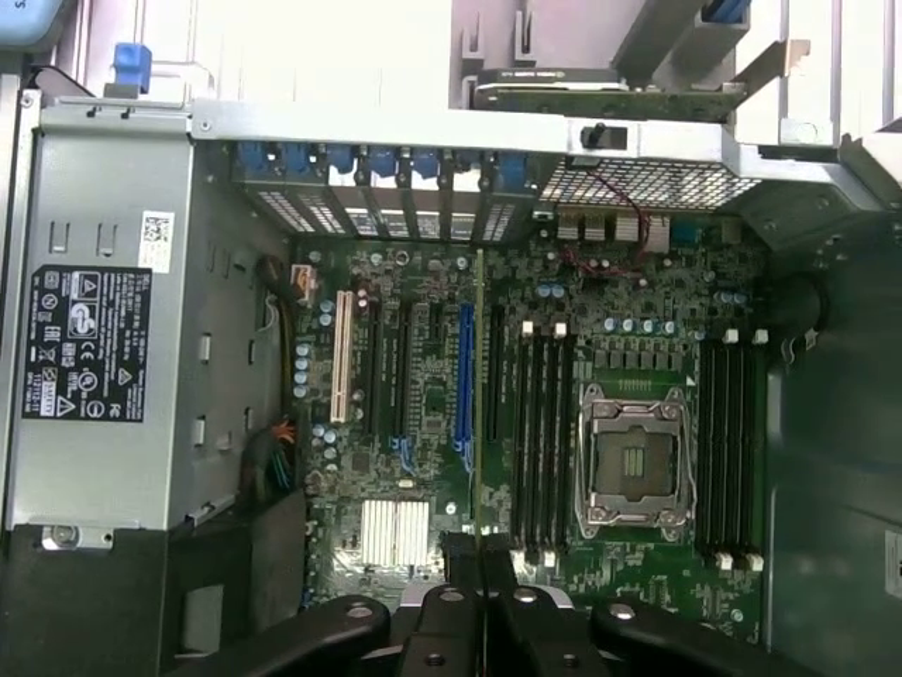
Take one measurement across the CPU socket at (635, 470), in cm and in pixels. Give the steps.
Physical size ≈ 8.2 cm
Opposite edges: (634, 525), (638, 401)
Size in the image = √((638 - 634)² + (525 - 401)²) = 124 px
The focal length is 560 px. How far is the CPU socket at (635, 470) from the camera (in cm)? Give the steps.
Distance from the camera = focal length · physical size / size in the image = 560 · 8.2 / 124 = 37.0 cm
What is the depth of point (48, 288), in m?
0.229
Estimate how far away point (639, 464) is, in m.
0.371
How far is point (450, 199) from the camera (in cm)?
28.8
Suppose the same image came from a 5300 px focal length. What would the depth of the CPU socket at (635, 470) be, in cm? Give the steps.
Distance from the camera = focal length · physical size / size in the image = 5300 · 8.2 / 124 = 350.5 cm
